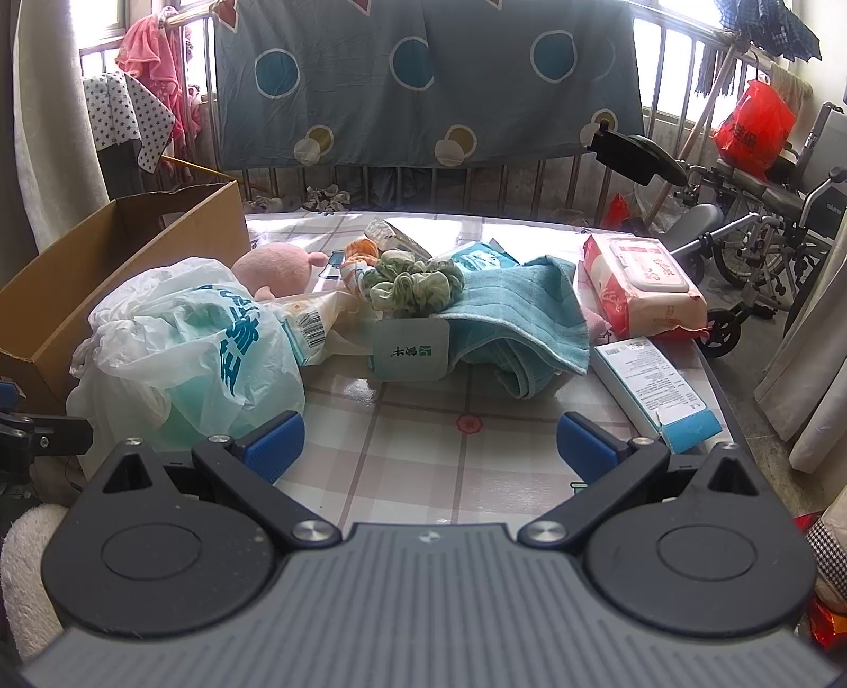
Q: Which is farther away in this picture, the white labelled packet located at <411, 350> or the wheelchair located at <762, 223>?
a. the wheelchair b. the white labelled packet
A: a. the wheelchair
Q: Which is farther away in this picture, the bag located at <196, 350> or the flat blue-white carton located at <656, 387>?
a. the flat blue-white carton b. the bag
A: a. the flat blue-white carton
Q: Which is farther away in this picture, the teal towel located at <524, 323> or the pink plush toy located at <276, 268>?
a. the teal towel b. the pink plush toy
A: b. the pink plush toy
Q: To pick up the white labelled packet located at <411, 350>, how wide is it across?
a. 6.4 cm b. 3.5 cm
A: a. 6.4 cm
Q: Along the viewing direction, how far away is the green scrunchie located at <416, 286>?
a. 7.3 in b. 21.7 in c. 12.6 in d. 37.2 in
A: c. 12.6 in
